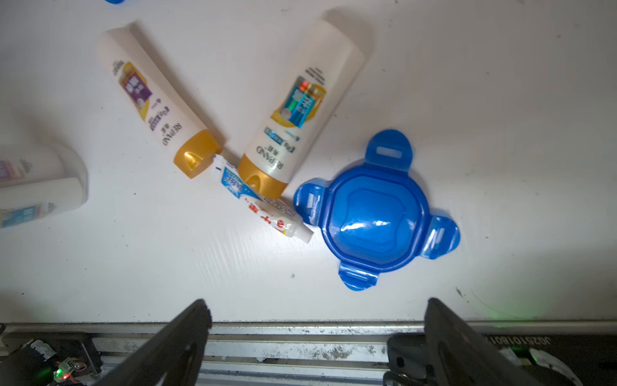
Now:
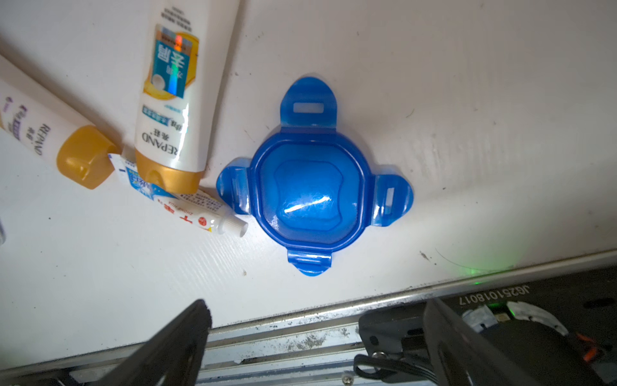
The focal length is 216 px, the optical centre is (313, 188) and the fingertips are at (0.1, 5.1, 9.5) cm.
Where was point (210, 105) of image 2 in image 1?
[313, 136]
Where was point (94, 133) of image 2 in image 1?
[209, 136]
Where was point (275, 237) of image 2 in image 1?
[334, 249]
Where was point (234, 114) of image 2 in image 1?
[324, 144]
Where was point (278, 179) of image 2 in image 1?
[349, 201]
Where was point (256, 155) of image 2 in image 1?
[336, 180]
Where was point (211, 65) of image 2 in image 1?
[325, 109]
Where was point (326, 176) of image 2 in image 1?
[390, 207]
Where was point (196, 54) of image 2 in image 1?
[321, 101]
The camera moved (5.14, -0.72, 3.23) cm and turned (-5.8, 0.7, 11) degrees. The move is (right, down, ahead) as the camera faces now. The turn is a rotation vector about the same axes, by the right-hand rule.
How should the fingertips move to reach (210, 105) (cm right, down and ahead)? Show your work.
Same point in image 1: (313, 136)
Lens distortion: small
Without the rotation = (313, 136) rotated by (5.8, -0.7, -11) degrees = (298, 114)
Parallax in x = 298 - 210 = 88 px
Pixels from centre = 298 - 313 = -15 px
Depth = (focal length * move right - pixels from centre * move ahead) / parallax = (216 * 5.14 - (-15) * 3.23) / 88 = (1110.24 - (-48.45)) / 88 = 1158.69 / 88 = 13.2 cm
Right of the camera: about -6.3 cm
Down from the camera: about -4.7 cm
Offset = (right, down, depth) - fingertips = (-6.3, -4.7, 13.2) - (0.1, 5.1, 9.5) = (-6.4, -9.8, 3.7) cm
Is that point where the fingertips would close? no
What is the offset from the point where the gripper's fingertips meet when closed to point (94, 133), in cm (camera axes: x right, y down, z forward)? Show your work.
Same point in image 1: (209, 136)
Lens distortion: small
Without the rotation = (209, 136) rotated by (5.8, -0.7, -11) degrees = (193, 134)
Parallax in x = 193 - 94 = 99 px
Pixels from centre = 193 - 313 = -120 px
Depth = (focal length * move right - pixels from centre * move ahead) / parallax = (216 * 5.14 - (-120) * 3.23) / 99 = (1110.24 - (-387.6)) / 99 = 1497.84 / 99 = 15.1 cm
Right of the camera: about -15.4 cm
Down from the camera: about -3.7 cm
Offset = (right, down, depth) - fingertips = (-15.4, -3.7, 15.1) - (0.1, 5.1, 9.5) = (-15.5, -8.8, 5.6) cm
Is that point where the fingertips would close? no
